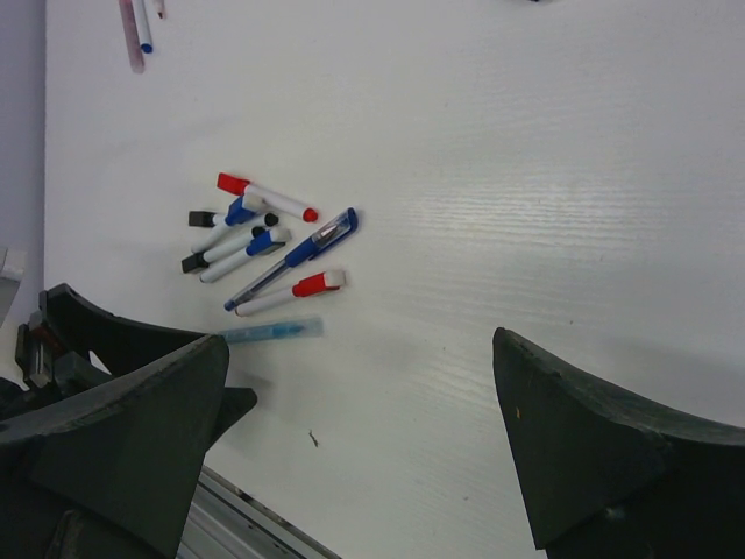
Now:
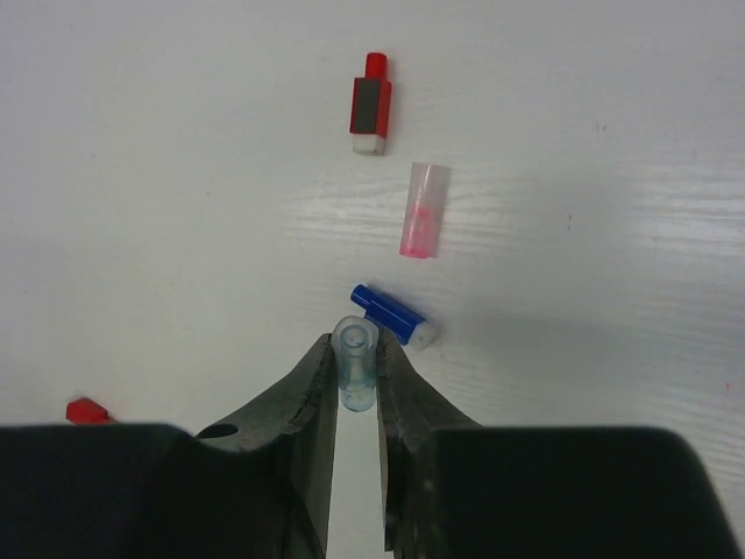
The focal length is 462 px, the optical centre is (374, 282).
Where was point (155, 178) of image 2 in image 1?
out of view
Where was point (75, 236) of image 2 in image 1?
[236, 35]
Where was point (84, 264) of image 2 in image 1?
[241, 57]
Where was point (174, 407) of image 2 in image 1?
[306, 156]
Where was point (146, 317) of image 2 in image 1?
[289, 82]
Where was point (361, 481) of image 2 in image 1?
[477, 163]
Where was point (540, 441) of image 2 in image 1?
on the gripper
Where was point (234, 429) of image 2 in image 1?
on the gripper
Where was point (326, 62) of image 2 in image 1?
out of view
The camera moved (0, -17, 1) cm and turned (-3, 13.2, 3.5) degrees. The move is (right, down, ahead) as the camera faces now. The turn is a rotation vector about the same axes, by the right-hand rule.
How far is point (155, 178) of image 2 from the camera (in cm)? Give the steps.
Match in image 1: out of view, so can't triangulate
Depth ~ 26.2 cm
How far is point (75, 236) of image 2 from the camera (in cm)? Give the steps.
Match in image 1: (236, 35)
Lens distortion: small
Without the rotation = (236, 35) rotated by (3, -13.2, -3.5) degrees = (83, -13)
Shift in y = -13 - 236 = -249 px
Pixels from centre = -13 - 282 = -295 px
Depth = (focal length * move down - pixels from centre * move ahead) / shift = (462 * (-17) - (-295) * 1) / (-249) = (-7854 - (-295)) / (-249) = -7559 / (-249) = 30.4 cm
